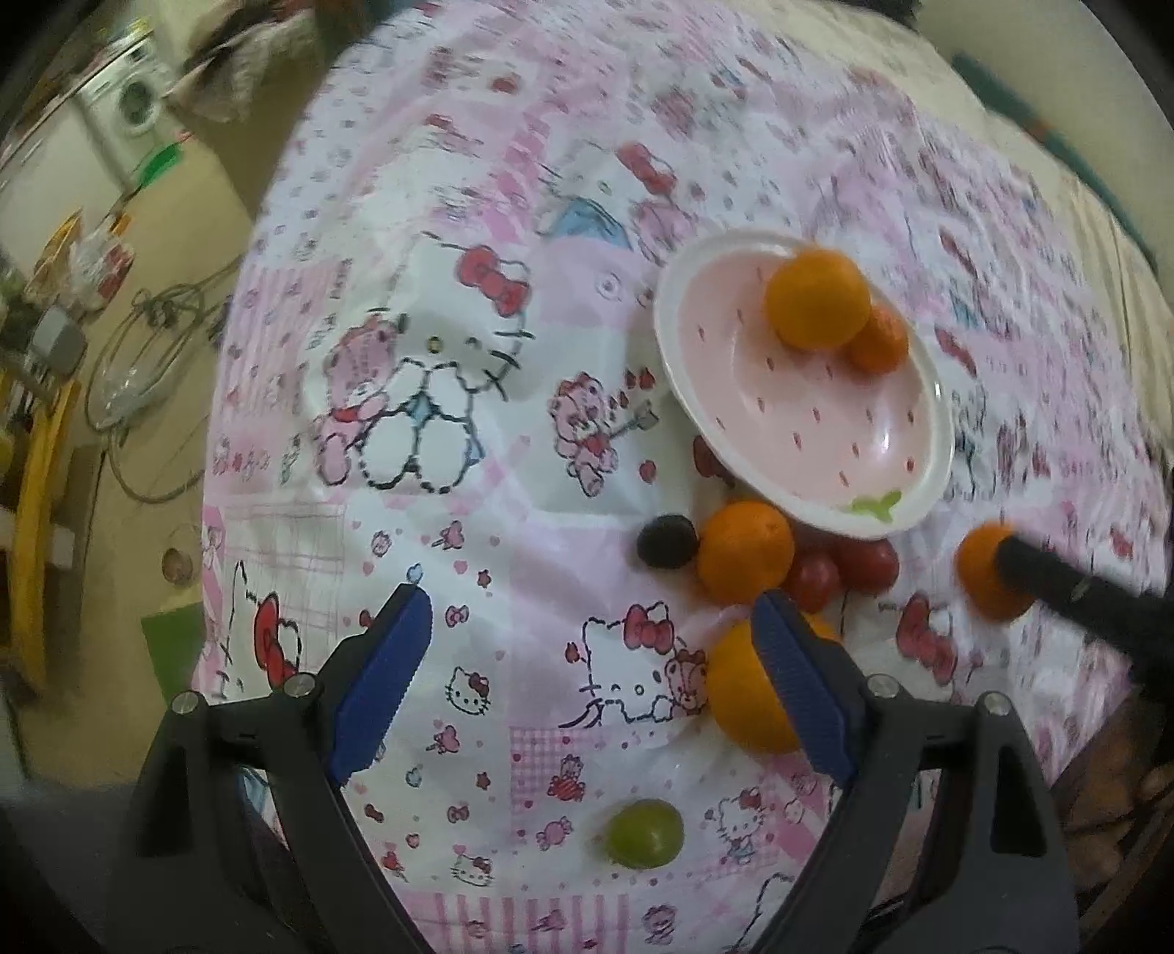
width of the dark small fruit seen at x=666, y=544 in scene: 2.5 cm
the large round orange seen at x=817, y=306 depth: 20.6 cm
